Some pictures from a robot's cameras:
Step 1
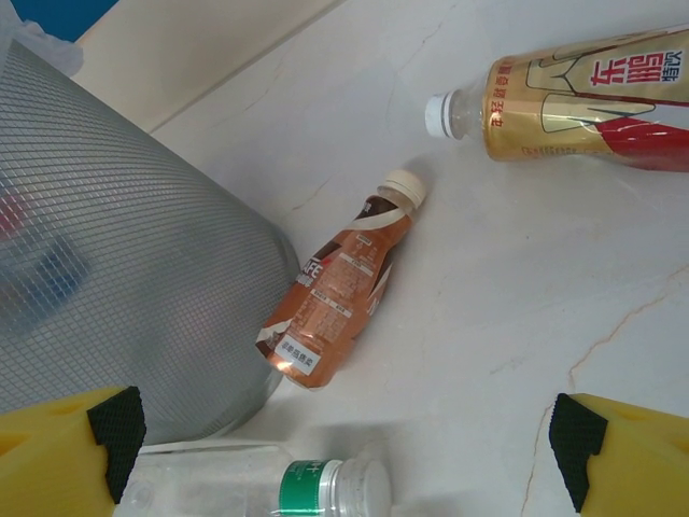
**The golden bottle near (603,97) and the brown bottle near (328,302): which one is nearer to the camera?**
the golden bottle

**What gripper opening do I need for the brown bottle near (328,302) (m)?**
0.054 m

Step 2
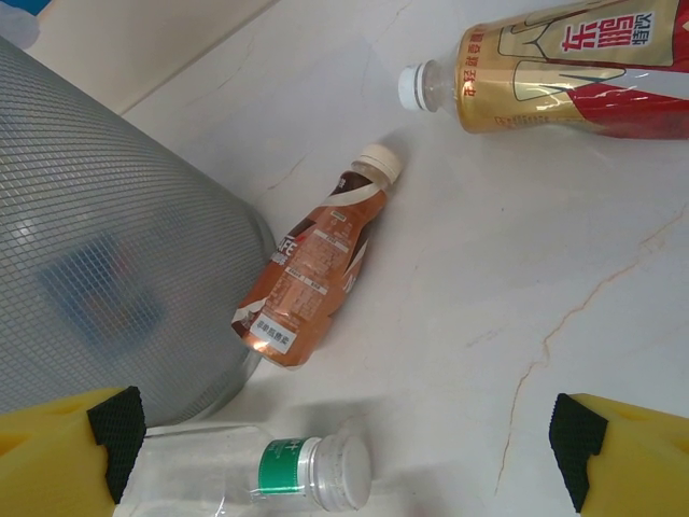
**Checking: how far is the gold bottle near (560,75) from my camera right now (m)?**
0.213 m

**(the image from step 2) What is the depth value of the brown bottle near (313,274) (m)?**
0.269 m

